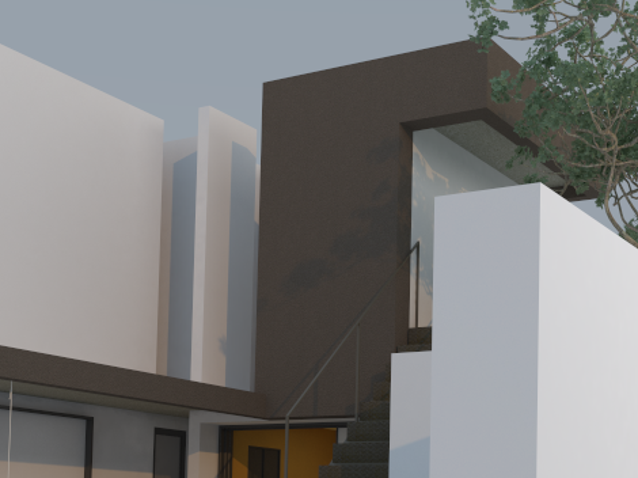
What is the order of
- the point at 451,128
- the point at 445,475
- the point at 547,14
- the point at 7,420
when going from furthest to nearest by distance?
the point at 451,128 > the point at 7,420 > the point at 547,14 > the point at 445,475

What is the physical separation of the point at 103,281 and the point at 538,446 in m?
9.77

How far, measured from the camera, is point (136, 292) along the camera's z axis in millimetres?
14418

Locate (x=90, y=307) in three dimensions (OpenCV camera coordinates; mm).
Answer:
(-2589, 774, 13705)

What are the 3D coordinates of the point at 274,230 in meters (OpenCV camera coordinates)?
(-0.48, -0.09, 13.43)

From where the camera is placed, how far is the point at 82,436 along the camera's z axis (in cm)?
1329

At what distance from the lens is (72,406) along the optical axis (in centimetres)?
1325

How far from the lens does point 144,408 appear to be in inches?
541

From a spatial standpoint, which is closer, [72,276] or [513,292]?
[513,292]

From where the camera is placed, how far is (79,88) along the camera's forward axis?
1403cm

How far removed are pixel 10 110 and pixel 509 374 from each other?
9.29 meters

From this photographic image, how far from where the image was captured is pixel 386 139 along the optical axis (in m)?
12.9

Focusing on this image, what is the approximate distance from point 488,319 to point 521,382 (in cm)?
31

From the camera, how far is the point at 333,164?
1319cm

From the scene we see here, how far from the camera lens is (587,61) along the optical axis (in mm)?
11138

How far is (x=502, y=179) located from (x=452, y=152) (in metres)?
1.41

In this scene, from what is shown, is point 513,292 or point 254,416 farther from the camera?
point 254,416

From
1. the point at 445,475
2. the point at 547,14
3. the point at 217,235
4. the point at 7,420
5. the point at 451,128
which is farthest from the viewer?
the point at 217,235

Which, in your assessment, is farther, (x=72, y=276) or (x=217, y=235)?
(x=217, y=235)

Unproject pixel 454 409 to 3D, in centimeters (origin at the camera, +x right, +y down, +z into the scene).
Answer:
(57, 71, 501)

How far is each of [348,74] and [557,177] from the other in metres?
3.34

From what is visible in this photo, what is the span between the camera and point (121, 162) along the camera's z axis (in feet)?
47.5

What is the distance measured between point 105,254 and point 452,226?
933 centimetres
